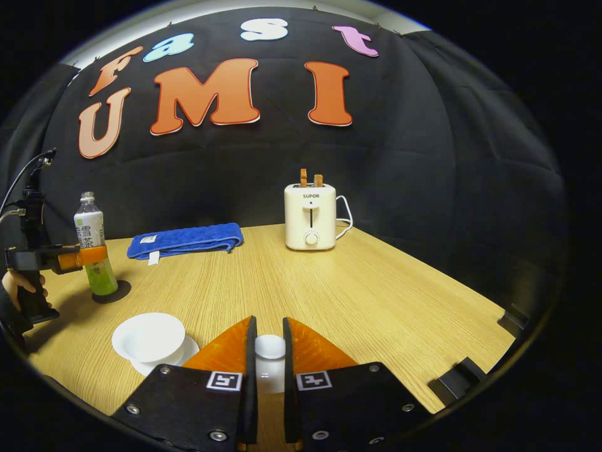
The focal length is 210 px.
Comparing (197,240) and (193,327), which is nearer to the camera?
(193,327)

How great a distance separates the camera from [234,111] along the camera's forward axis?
1.876 ft

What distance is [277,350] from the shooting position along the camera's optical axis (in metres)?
0.10

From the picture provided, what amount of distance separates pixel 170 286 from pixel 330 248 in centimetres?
39.8

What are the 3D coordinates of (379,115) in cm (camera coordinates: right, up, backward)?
(34.8, 51.1, -67.3)

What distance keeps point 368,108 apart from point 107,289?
103.2cm

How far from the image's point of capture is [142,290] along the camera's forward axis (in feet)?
0.95

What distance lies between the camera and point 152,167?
0.56 meters

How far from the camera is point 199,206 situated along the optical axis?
664 mm

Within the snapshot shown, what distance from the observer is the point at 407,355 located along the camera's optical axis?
16.4 cm

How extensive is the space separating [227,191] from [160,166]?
0.928 feet

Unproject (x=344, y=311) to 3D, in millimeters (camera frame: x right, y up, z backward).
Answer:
(69, -140, -268)

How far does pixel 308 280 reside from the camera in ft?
1.20

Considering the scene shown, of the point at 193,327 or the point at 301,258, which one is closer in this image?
the point at 193,327

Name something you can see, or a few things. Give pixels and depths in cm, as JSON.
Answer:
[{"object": "wooden table", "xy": [365, 295], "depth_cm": 30.7}, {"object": "folded blue towel", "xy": [187, 242], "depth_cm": 52.4}, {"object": "cream toaster", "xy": [310, 216], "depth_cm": 49.0}, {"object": "white teacup lid", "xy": [269, 347], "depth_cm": 10.2}, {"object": "coaster", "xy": [116, 295], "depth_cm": 24.7}, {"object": "bottle", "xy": [93, 242], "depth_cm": 20.8}]

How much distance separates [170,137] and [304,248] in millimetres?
631

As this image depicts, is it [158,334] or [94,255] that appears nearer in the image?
[158,334]

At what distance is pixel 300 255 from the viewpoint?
1.629 ft
